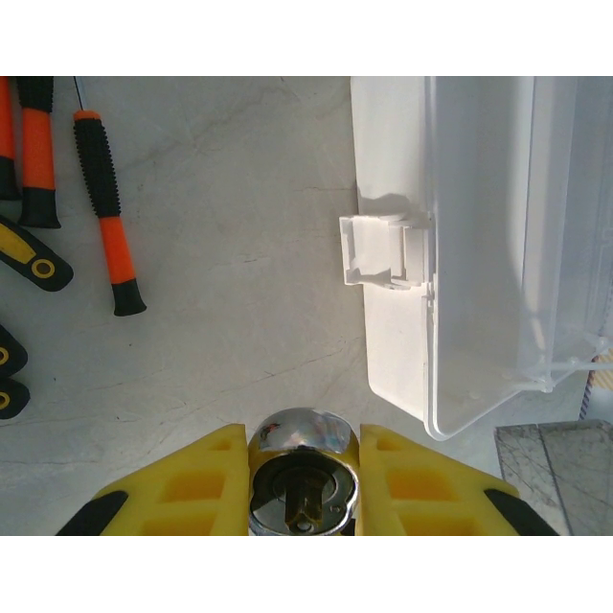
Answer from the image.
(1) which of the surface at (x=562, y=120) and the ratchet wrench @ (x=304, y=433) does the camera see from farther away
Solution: surface at (x=562, y=120)
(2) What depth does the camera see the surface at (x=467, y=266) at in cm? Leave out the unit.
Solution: 35.2
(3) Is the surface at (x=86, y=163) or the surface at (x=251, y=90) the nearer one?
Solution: surface at (x=86, y=163)
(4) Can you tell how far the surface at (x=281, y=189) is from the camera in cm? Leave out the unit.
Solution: 23.6
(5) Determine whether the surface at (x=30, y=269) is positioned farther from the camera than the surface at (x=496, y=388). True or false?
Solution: False
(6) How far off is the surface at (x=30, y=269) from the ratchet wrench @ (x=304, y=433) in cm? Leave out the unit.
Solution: 15.0
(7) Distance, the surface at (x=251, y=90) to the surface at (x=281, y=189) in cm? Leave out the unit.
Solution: 5.7
